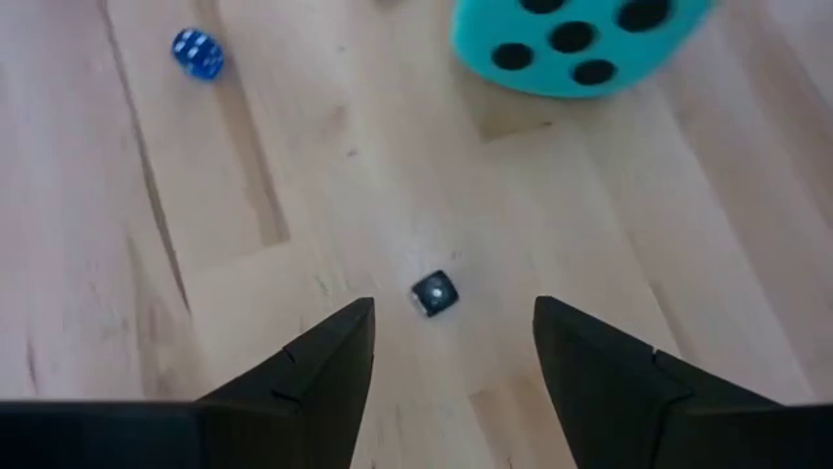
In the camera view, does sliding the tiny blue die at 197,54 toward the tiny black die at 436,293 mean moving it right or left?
right
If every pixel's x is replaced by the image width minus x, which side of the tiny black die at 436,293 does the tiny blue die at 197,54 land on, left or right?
right
